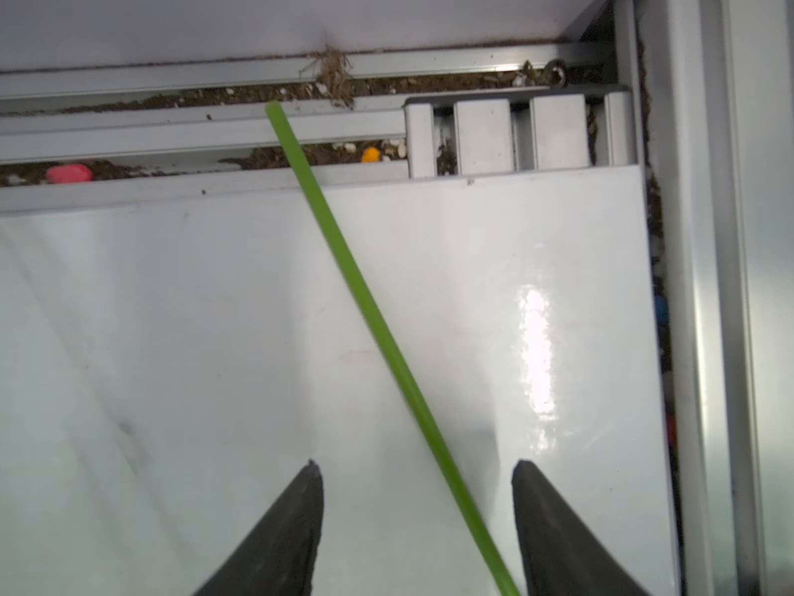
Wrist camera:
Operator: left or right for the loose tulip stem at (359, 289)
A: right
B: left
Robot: B
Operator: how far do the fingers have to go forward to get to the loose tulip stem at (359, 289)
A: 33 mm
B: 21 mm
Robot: A
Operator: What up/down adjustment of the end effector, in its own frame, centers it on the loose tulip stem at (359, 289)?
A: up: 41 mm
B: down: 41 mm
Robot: A
